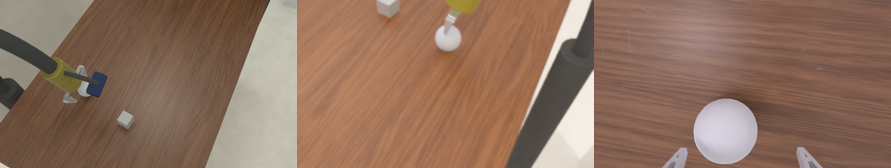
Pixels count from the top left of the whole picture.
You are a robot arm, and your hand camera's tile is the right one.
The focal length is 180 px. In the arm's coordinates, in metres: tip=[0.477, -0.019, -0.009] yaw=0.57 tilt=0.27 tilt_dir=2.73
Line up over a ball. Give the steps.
Ball: at (725, 131)
Spot straight below the gripper: (743, 145)
Gap right in the picture ≈ -0.013 m
Gap up in the picture ≈ 0.013 m
Picture right, in the arm's axes = (cos(yaw), sin(yaw)) = (cos(0.57), sin(0.57)) = (0.842, 0.540)
Picture up, in the arm's axes = (-sin(yaw), cos(yaw)) = (-0.540, 0.842)
Move = gap right · picture right + gap up · picture up = -0.013 · (0.842, 0.540) + 0.013 · (-0.540, 0.842) = (-0.018, 0.004) m
New position = tip + move = (0.477, -0.019) + (-0.018, 0.004) = (0.459, -0.015) m
Distance to move = √((-0.018)² + 0.004²) = 0.018 m
Lined up already (within 0.02 m)? 0.018 < 0.02, so yes
